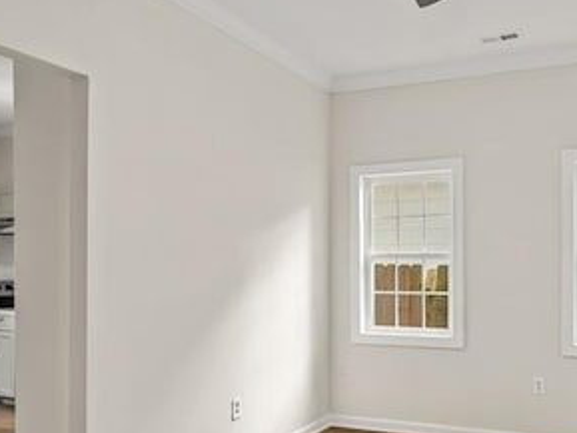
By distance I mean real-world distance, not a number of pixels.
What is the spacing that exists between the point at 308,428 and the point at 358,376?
57cm

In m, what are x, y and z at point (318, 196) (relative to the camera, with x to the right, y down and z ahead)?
(0.26, -0.15, 4.78)

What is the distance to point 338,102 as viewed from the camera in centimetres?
497

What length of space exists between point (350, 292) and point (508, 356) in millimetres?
1371

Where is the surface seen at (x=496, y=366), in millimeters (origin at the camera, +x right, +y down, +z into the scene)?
(1544, 1114, 4096)

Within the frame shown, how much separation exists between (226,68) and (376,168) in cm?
148

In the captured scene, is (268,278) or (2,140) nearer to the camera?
(268,278)

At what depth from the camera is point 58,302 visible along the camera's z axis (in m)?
3.05

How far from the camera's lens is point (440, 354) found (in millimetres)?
4332

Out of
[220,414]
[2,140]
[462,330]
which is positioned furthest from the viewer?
[2,140]

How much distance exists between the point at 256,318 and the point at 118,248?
122 centimetres

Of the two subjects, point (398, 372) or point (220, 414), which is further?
point (398, 372)

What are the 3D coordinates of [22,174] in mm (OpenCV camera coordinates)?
(-1296, -190, 3251)

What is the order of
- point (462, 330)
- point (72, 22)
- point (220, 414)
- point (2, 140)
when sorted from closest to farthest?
point (72, 22) → point (220, 414) → point (462, 330) → point (2, 140)

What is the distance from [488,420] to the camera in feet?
13.5

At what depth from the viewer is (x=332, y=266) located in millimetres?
4875

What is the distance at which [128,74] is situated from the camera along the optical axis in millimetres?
3178

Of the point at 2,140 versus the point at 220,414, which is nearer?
the point at 220,414

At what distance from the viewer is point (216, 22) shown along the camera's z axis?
377 cm

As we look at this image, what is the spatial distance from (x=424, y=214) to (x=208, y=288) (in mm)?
1911

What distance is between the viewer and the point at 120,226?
10.1ft

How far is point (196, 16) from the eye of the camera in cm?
363

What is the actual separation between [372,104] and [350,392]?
2353 mm
